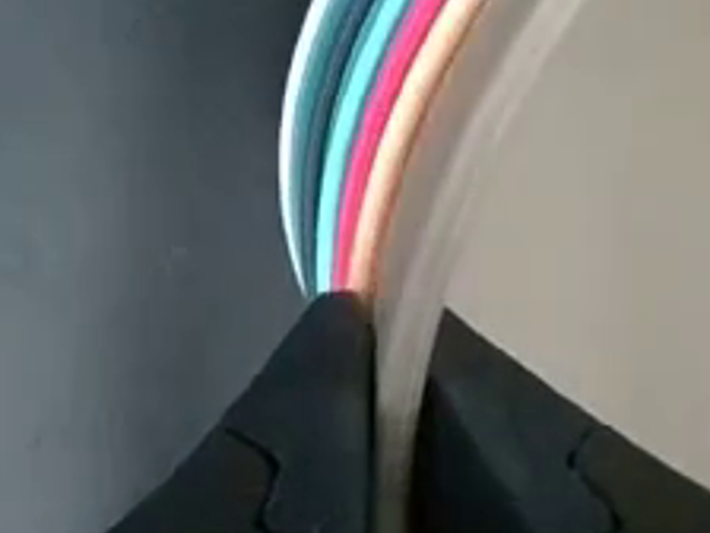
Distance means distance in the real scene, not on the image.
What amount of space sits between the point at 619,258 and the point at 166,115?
0.15 metres

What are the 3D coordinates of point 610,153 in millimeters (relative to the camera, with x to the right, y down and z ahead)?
(30, -13, 121)

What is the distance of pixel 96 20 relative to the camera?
240 mm

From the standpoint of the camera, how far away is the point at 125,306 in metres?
0.27

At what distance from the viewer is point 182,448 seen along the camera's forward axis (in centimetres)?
28.6

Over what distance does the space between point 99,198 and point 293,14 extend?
0.221ft

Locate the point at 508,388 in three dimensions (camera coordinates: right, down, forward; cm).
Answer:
(1.2, 0.9, 8.3)

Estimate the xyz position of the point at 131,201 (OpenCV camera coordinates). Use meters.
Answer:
(-0.057, -0.017, 0.258)

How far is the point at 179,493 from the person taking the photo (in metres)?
0.07

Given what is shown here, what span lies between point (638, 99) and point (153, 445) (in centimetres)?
19.9

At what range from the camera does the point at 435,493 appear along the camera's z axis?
0.09 m

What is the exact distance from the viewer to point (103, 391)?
0.906 ft

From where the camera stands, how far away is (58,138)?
249mm

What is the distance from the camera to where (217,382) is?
280 millimetres

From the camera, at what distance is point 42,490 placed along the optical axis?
28.4 cm
